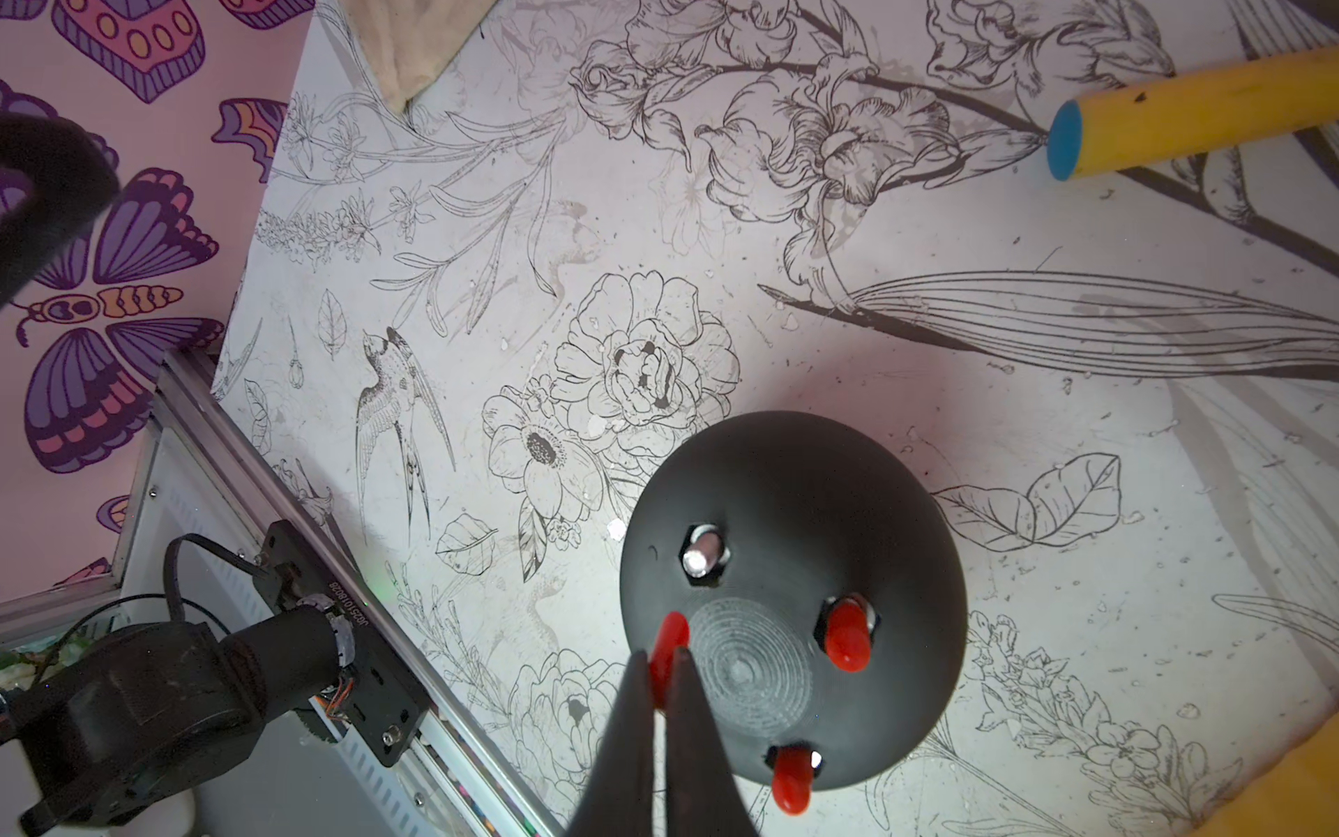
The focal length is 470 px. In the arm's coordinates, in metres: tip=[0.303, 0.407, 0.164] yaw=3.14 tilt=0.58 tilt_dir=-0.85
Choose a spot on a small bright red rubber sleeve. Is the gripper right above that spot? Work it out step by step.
Small bright red rubber sleeve: at (848, 646)
Spot straight below the gripper: (712, 605)
Gap right in the picture ≈ 0.035 m
Gap up in the picture ≈ 0.000 m
Picture right, in the arm's axes = (cos(yaw), sin(yaw)) = (cos(3.14), sin(3.14)) = (-1.000, 0.002)
Picture up, in the arm's axes = (-sin(yaw), cos(yaw)) = (-0.002, -1.000)
Move = gap right · picture right + gap up · picture up = 0.035 · (-1.000, 0.002) + 0.000 · (-0.002, -1.000) = (-0.035, 0.000) m
Goal = tip + move = (0.303, 0.407) + (-0.035, 0.000) = (0.268, 0.407) m
Length of the move = √((-0.035)² + 0.000²) = 0.035 m
Lined up (within 0.02 m)? 0.035 ≥ 0.02, so no
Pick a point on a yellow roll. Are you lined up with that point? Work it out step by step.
Yellow roll: at (1090, 132)
Spot straight below the gripper: (712, 605)
Gap right in the picture ≈ 0.106 m
Gap up in the picture ≈ 0.138 m
Picture right, in the arm's axes = (cos(yaw), sin(yaw)) = (cos(3.14), sin(3.14)) = (-1.000, 0.002)
Picture up, in the arm's axes = (-sin(yaw), cos(yaw)) = (-0.002, -1.000)
Move = gap right · picture right + gap up · picture up = 0.106 · (-1.000, 0.002) + 0.138 · (-0.002, -1.000) = (-0.106, -0.138) m
Goal = tip + move = (0.303, 0.407) + (-0.106, -0.138) = (0.197, 0.269) m
Length of the move = √((-0.106)² + (-0.138)²) = 0.174 m
Lined up (within 0.02 m)? 0.174 ≥ 0.02, so no
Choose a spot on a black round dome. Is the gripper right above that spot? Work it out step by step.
Black round dome: at (830, 524)
Spot straight below the gripper: (712, 605)
Gap right in the picture ≈ 0.029 m
Gap up in the picture ≈ 0.021 m
Picture right, in the arm's axes = (cos(yaw), sin(yaw)) = (cos(3.14), sin(3.14)) = (-1.000, 0.002)
Picture up, in the arm's axes = (-sin(yaw), cos(yaw)) = (-0.002, -1.000)
Move = gap right · picture right + gap up · picture up = 0.029 · (-1.000, 0.002) + 0.021 · (-0.002, -1.000) = (-0.029, -0.021) m
Goal = tip + move = (0.303, 0.407) + (-0.029, -0.021) = (0.274, 0.386) m
Length of the move = √((-0.029)² + (-0.021)²) = 0.036 m
Lined up (within 0.02 m)? 0.036 ≥ 0.02, so no
